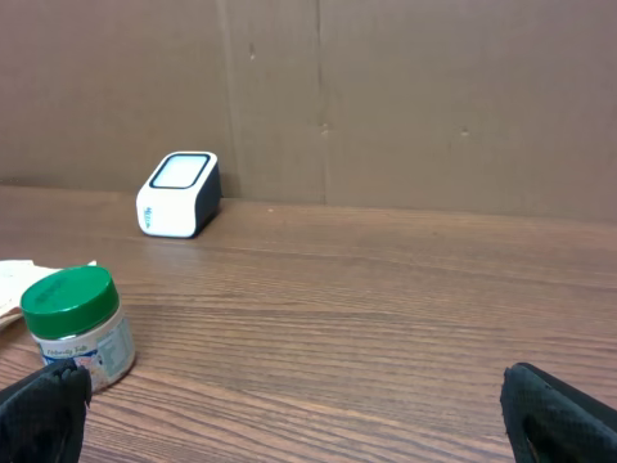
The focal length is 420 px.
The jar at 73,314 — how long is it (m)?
About 0.100 m.
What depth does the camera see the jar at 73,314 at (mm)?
Looks like 299 mm.
